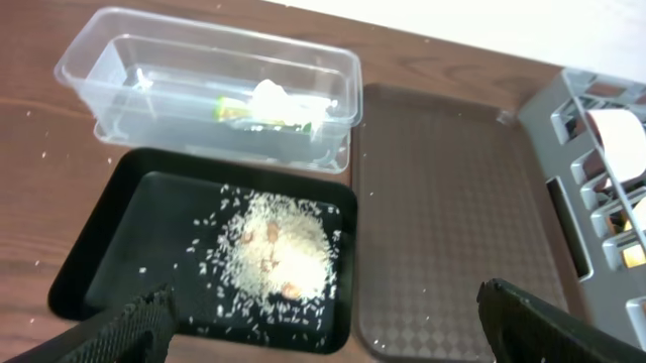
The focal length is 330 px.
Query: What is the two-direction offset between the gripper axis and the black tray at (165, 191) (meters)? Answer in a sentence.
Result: Move the gripper 0.190 m to the left and 0.108 m down.
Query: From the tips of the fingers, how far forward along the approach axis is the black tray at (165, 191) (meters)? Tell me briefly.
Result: Close to 0.272 m.
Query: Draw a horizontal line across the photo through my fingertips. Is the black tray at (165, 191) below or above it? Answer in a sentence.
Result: The black tray at (165, 191) appears above the fingertips in the photo.
